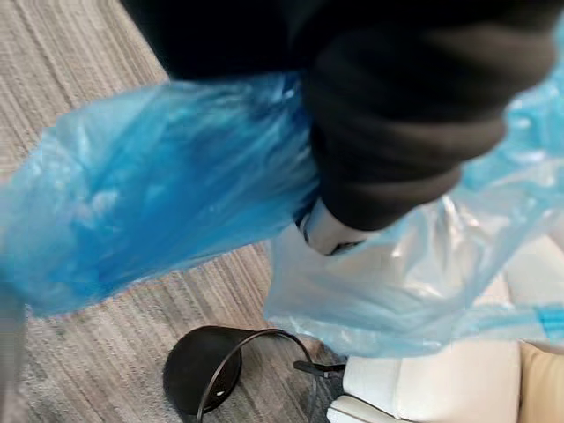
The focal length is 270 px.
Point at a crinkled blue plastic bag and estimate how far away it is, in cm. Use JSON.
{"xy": [150, 181], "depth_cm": 7.1}
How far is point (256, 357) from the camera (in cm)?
73.2
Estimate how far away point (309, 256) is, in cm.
10.8
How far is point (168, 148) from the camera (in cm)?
6.9
